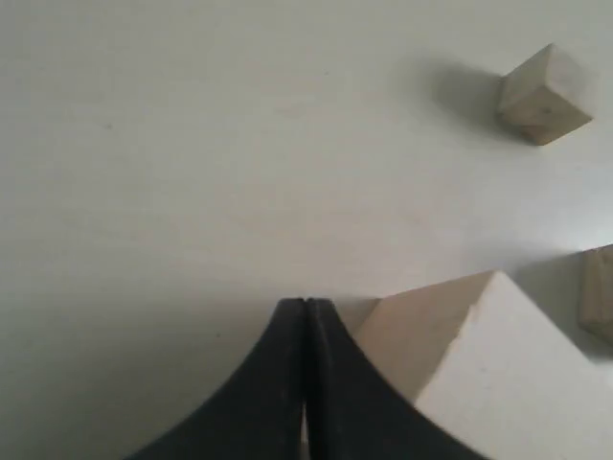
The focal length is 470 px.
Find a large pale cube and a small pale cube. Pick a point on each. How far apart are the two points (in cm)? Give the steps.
Large pale cube: pixel (498, 374), depth ~ 14.4 cm
Small pale cube: pixel (543, 95), depth ~ 27.6 cm
Offset in the image plane ~ 14.1 cm
Depth offset = 27.6 - 14.4 = 13.2 cm
Distance = sqrt(offset in the image plane**2 + depth offset**2) = sqrt(14.1**2 + 13.2**2) = 19.3 cm
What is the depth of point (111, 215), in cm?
20.1
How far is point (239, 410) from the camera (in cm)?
7.0
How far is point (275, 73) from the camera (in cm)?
25.5
